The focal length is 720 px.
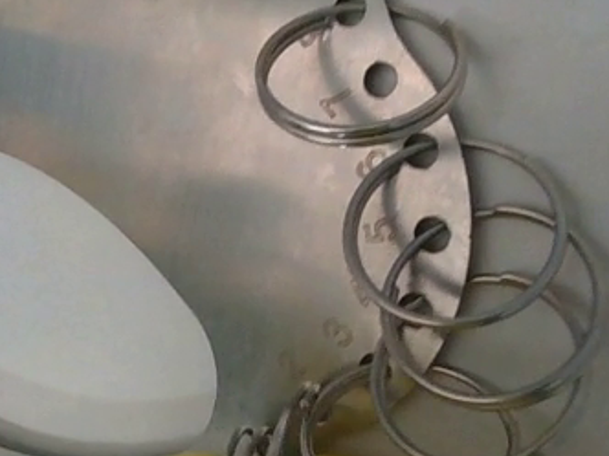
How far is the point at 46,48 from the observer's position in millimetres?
112

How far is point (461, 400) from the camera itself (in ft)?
0.259

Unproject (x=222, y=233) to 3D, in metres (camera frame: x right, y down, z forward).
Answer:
(-0.011, 0.001, 0.098)

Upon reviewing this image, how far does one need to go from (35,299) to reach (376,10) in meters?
0.074

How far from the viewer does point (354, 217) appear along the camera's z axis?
8.5 centimetres

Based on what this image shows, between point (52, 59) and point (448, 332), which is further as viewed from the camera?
point (52, 59)

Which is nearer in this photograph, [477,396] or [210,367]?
[477,396]

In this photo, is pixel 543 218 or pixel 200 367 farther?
pixel 200 367

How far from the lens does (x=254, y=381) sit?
3.80 inches

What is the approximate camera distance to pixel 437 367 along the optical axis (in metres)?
0.084

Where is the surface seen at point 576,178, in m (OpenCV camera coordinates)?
(0.028, -0.005, 0.077)

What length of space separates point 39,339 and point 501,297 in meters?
0.078

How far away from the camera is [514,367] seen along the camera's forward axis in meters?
0.081

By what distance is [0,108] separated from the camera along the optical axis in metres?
0.118

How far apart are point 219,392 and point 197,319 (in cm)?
1.1

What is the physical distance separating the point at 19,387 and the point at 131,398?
0.090ft

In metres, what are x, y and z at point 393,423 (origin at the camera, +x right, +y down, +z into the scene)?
(0.010, 0.023, 0.085)

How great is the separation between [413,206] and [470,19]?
22 mm

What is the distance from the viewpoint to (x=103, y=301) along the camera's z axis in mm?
111

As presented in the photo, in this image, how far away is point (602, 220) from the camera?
7.6 centimetres
